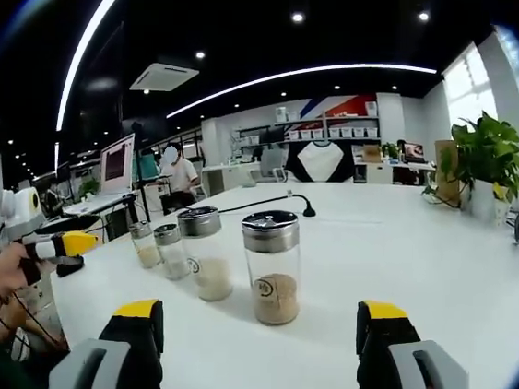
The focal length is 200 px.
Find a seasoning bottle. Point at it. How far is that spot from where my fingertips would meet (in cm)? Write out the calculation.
Where the fingertips would meet: at (276, 296), depth ≈ 12.8 cm
Seasoning bottle: at (271, 230), depth ≈ 16.4 cm
Forward = object depth - fingertip depth = 16.4 - 12.8 = 3.6 cm
Right of the fingertips ≈ -0.1 cm
Down from the fingertips ≈ -4.3 cm
Total distance = √(forward² + right² + down²) = √(3.6² + (-0.1)² + (-4.3)²) = 5.6 cm
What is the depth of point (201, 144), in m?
5.75
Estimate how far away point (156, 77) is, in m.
2.15
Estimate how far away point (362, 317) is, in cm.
8.8
